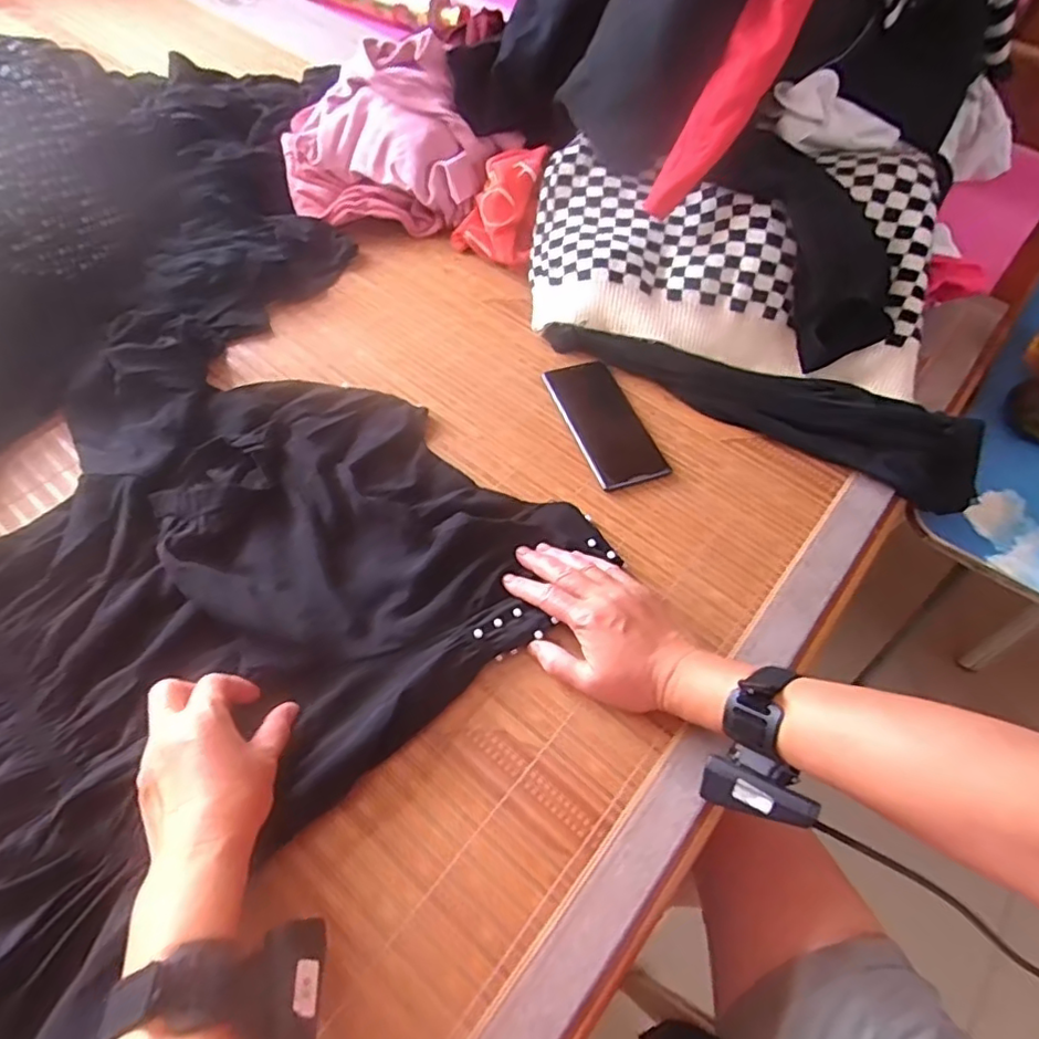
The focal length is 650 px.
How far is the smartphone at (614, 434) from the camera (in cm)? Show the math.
Edge pixels: (573, 365), (640, 484)
Actual size across the line of sight ≈ 13.6 cm
Apparent size = √((640 - 573)² + (484 - 365)²) = 137 px
Distance from the camera = focal length × actual size / apparent size = 650 × 13.6 / 137 = 64.5 cm
